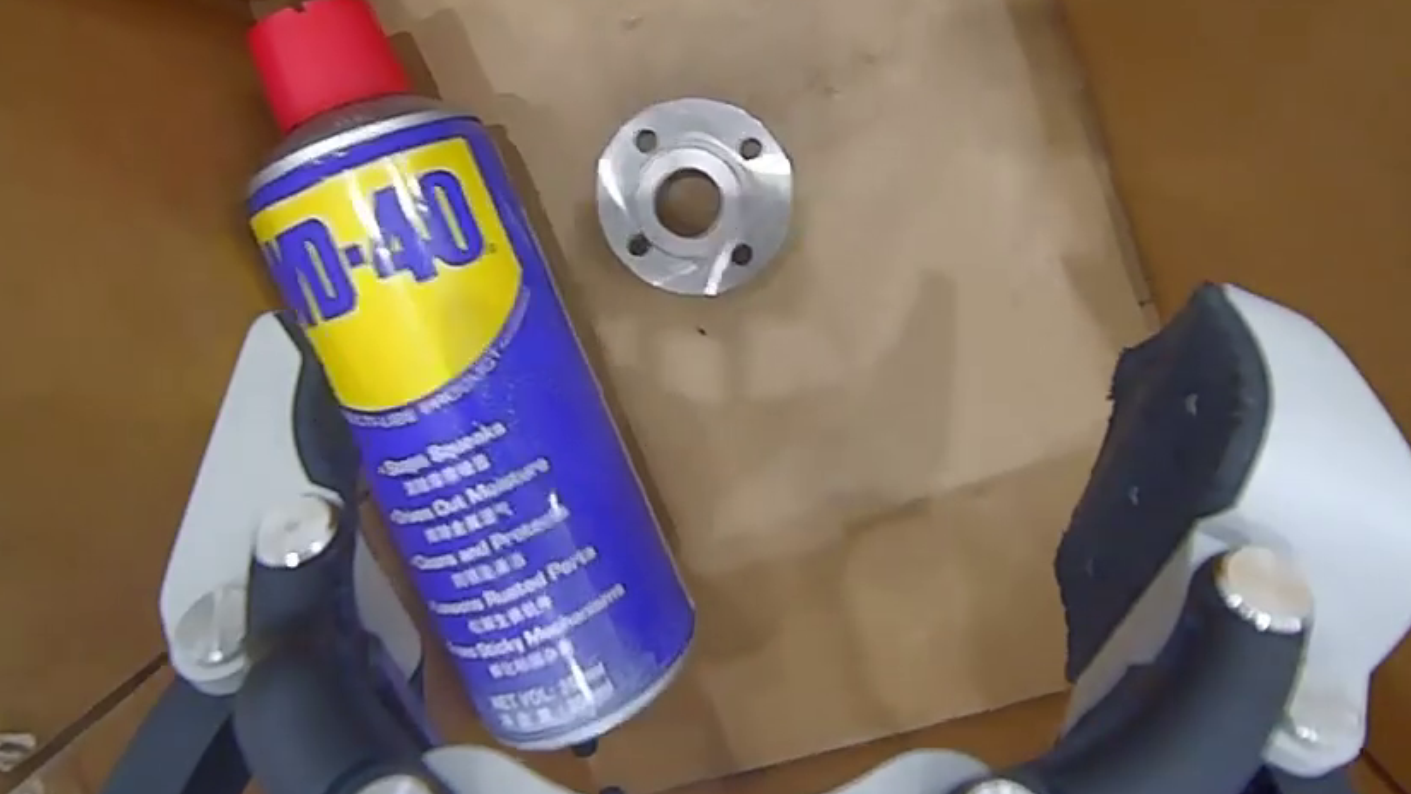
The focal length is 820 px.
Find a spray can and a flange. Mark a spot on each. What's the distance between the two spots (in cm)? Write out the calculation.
Spray can: pixel (464, 399), depth ~ 19.3 cm
Flange: pixel (698, 197), depth ~ 24.1 cm
Gap in the image plane ~ 7.5 cm
Depth gap = 24.1 - 19.3 = 4.8 cm
Total distance = sqrt(gap in the image plane**2 + depth gap**2) = sqrt(7.5**2 + 4.8**2) = 8.9 cm
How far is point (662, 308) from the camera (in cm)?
24.9
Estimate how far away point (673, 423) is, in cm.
25.4
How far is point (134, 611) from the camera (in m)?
0.144
